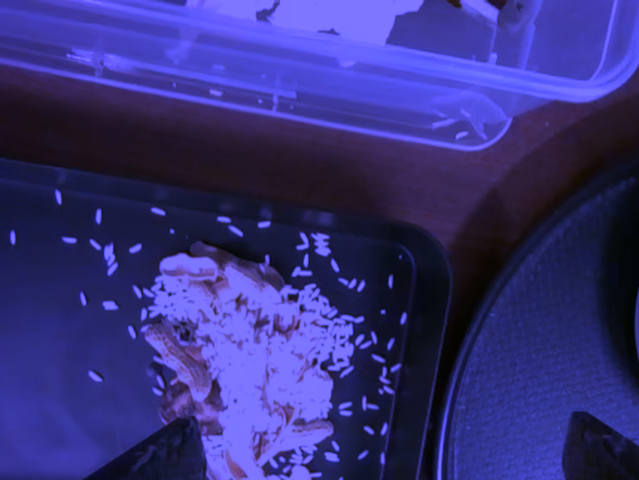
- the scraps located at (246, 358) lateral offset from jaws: 6.7 cm left
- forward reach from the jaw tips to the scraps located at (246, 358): 11.9 cm
